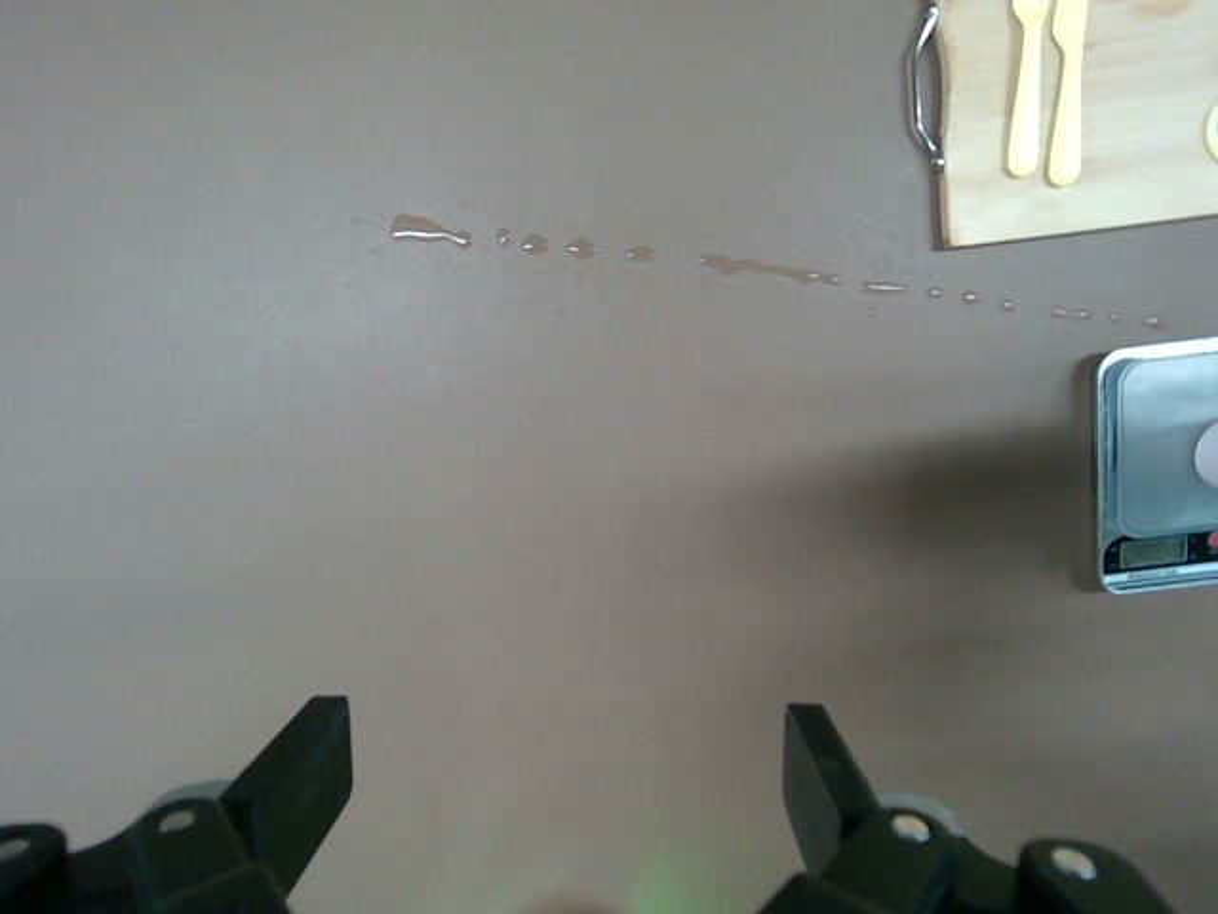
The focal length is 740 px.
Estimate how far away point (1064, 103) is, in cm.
54.3
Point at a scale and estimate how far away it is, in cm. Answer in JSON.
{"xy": [1156, 457], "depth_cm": 57.3}
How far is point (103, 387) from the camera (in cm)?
60.0
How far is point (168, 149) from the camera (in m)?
0.566
